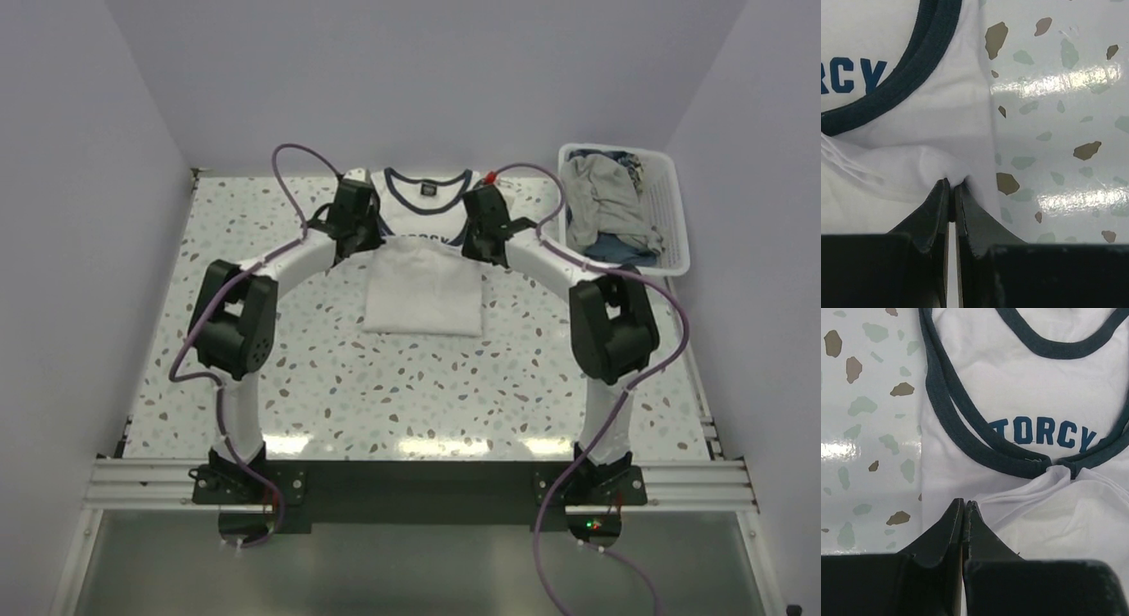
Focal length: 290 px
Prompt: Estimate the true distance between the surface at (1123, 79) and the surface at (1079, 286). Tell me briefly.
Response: They're about 0.198 m apart.

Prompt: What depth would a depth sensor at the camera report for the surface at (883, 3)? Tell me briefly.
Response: Maybe 0.199 m.

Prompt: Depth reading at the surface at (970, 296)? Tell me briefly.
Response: Looks like 0.060 m.

